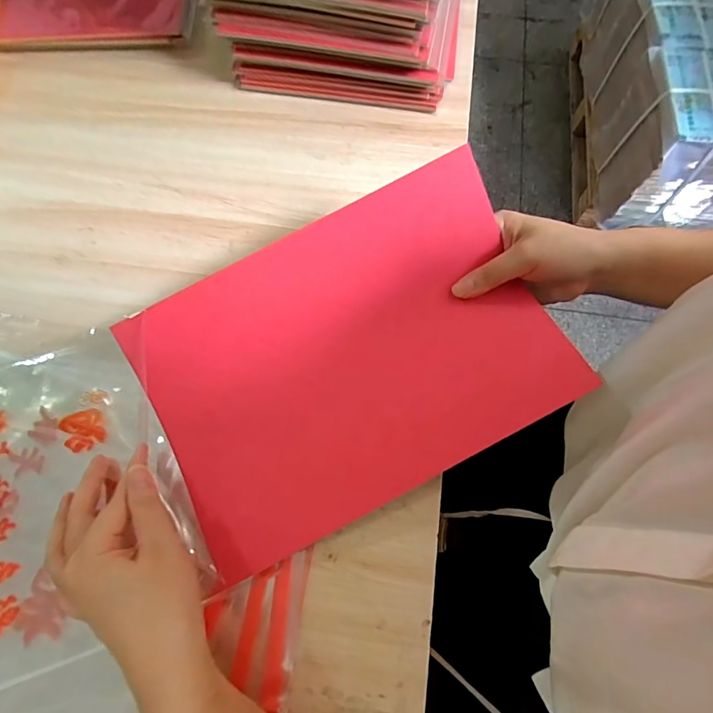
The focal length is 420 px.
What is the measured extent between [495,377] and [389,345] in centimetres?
8.3

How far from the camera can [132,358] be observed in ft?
1.063

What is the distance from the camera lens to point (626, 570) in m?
0.211

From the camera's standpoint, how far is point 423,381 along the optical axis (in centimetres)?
32.5

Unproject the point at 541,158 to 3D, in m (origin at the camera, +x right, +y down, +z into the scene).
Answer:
(0.638, -0.681, 1.458)

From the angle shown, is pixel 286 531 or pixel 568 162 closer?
pixel 286 531

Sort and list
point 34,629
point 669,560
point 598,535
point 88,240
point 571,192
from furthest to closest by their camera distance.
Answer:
point 571,192 → point 88,240 → point 34,629 → point 598,535 → point 669,560

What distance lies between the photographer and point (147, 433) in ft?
1.073

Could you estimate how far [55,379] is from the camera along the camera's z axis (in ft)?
1.114

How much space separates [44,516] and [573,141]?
1.689 meters

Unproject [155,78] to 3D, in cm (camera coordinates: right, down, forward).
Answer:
(-21.9, -30.3, 46.2)

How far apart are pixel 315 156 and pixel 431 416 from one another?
0.924ft

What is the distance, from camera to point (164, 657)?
0.721 feet

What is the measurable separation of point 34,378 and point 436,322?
0.324 meters

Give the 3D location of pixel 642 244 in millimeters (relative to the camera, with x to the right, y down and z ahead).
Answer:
(208, -81, 307)

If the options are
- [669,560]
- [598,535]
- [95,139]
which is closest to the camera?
[669,560]

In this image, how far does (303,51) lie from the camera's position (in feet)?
1.361

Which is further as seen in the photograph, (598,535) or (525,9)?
(525,9)

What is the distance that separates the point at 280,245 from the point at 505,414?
20.5cm

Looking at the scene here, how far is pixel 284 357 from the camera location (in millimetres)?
321

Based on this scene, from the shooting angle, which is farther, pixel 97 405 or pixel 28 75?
pixel 28 75

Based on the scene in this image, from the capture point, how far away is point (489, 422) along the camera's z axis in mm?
305

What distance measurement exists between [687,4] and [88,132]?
4.887 feet
